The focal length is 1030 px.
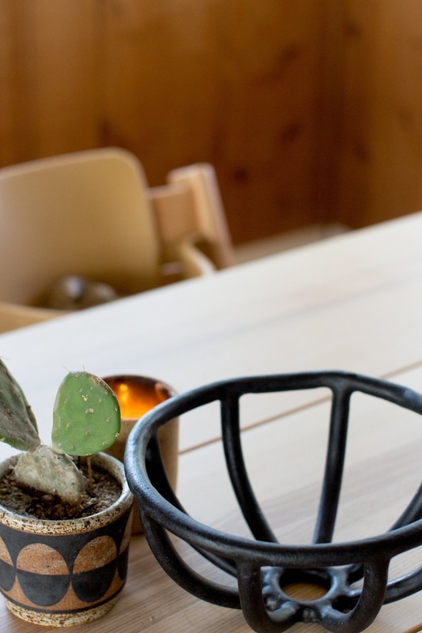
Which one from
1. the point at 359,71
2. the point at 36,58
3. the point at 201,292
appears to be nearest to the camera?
the point at 201,292

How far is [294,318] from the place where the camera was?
120cm

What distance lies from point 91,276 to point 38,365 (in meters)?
0.59

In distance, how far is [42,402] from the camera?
100cm

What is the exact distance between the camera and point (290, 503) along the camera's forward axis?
2.80 ft

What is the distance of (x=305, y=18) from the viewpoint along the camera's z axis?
10.1ft

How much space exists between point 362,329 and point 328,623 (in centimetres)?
52

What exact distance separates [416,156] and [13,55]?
1205 mm

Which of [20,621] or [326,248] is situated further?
[326,248]

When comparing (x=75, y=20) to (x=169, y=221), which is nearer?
(x=169, y=221)

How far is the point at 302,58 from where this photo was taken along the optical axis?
3.14m

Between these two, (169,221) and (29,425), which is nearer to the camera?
(29,425)

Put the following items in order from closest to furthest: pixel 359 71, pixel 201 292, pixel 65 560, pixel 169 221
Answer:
pixel 65 560 → pixel 201 292 → pixel 169 221 → pixel 359 71

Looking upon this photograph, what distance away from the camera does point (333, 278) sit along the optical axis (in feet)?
4.29

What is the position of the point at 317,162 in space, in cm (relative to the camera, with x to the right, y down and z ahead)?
(34, -50, 332)

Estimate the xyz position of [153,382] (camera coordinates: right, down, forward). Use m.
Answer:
(-0.05, 0.06, 0.87)

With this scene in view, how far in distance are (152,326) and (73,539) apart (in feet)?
1.69

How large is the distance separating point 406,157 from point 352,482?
7.62ft

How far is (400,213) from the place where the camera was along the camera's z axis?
3152 mm

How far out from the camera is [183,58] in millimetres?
2889

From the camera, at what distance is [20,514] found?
69cm

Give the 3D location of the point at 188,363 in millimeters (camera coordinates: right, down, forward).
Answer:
(-24, 50, 1082)

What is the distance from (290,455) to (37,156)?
6.47 feet
